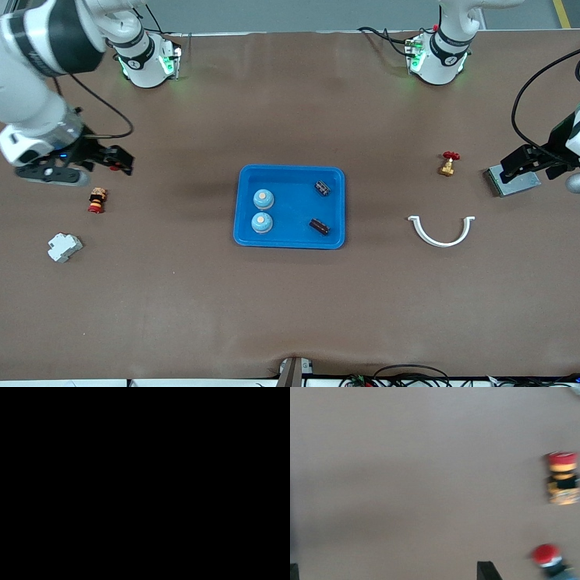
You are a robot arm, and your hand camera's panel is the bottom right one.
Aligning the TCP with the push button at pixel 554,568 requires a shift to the right.
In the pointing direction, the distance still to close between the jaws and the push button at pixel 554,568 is 11.3 in.
